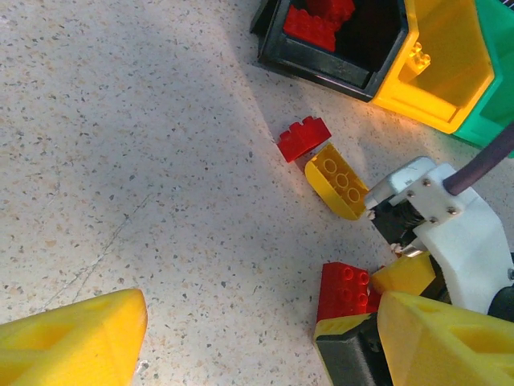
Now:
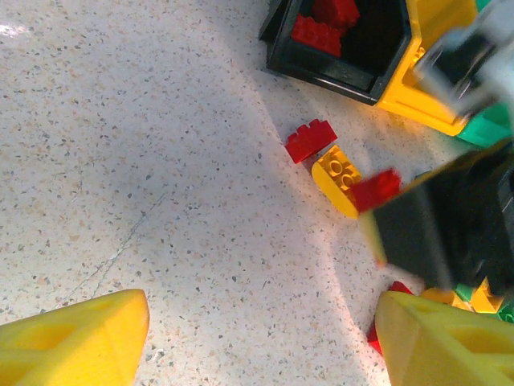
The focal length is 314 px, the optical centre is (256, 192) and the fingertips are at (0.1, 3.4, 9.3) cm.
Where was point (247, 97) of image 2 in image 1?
[238, 93]
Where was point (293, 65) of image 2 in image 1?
[285, 60]
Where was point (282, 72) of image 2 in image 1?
[274, 67]
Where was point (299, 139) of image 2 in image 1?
[292, 137]
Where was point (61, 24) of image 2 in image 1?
[37, 13]
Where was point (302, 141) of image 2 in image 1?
[295, 140]
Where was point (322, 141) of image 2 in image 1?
[316, 139]
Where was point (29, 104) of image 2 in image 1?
[1, 100]
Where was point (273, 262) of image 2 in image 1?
[264, 266]
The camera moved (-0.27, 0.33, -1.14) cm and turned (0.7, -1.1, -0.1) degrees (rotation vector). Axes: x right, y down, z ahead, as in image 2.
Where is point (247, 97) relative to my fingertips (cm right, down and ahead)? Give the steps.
In image 1: (238, 93)
Lens distortion: small
With the camera's turn undone = (238, 93) rotated by (-0.7, 1.1, 0.1) degrees = (244, 97)
Parallax in x = 244 − 247 = -3 px, too small to triangulate
Depth ≈ 28.6 cm
Right of the camera = (x − centre x) × depth / focal length = (247 − 256) × 28.6 / 314 = -0.8 cm
Down from the camera = (y − centre y) × depth / focal length = (97 − 192) × 28.6 / 314 = -8.7 cm
Offset = (right, down, depth) − fingertips = (-0.8, -8.7, 28.6) − (0.1, 3.4, 9.3) = (-0.9, -12.1, 19.3) cm
Between the fingers? no
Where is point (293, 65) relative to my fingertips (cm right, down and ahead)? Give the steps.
In image 1: (285, 60)
Lens distortion: small
With the camera's turn undone = (285, 60) rotated by (-0.7, 1.1, 0.1) degrees = (291, 64)
Parallax in x = 291 − 293 = -2 px, too small to triangulate
Depth ≈ 27.4 cm
Right of the camera = (x − centre x) × depth / focal length = (293 − 256) × 27.4 / 314 = 3.2 cm
Down from the camera = (y − centre y) × depth / focal length = (65 − 192) × 27.4 / 314 = -11.1 cm
Offset = (right, down, depth) − fingertips = (3.2, -11.1, 27.4) − (0.1, 3.4, 9.3) = (3.1, -14.5, 18.1) cm
Between the fingers? no
